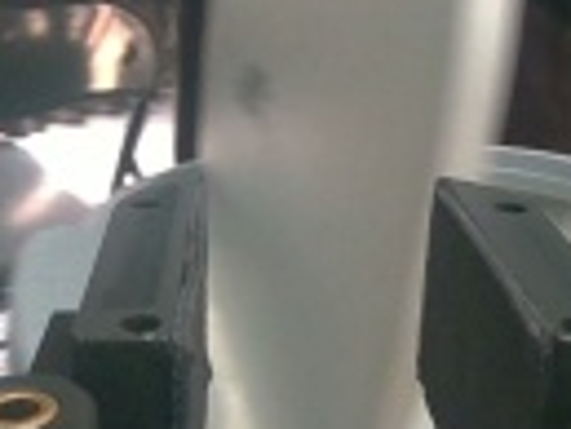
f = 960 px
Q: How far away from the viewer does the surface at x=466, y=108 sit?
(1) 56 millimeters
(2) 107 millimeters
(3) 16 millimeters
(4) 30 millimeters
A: (2)
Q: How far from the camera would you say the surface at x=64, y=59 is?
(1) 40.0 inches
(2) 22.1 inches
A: (1)
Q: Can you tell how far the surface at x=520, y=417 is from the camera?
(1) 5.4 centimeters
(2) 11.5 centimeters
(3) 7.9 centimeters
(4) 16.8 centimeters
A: (3)
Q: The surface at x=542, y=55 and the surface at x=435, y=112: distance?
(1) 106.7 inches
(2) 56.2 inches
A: (2)
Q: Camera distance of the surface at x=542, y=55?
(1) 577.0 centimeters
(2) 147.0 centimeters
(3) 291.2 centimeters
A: (2)
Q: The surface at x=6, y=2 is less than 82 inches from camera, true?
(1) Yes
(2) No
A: (1)
